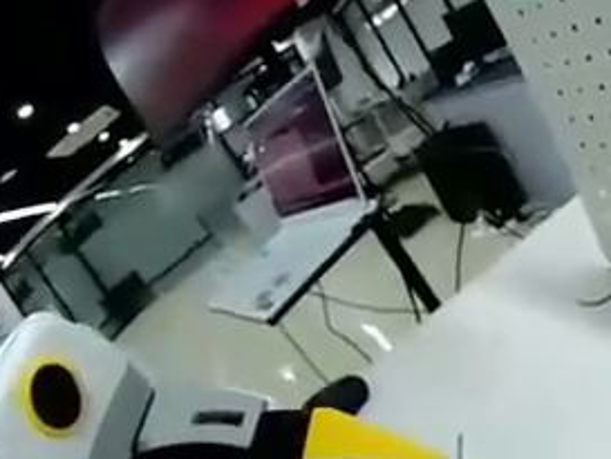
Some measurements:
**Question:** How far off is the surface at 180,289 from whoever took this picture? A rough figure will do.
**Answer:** 542 centimeters.

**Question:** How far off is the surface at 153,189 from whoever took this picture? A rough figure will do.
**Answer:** 574 centimeters.

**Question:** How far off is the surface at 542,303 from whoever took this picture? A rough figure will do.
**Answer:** 45 centimeters.

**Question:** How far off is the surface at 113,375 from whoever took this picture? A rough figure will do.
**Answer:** 17 centimeters.

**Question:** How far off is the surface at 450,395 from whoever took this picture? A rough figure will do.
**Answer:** 42 centimeters.

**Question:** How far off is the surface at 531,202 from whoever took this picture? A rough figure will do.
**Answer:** 240 centimeters.

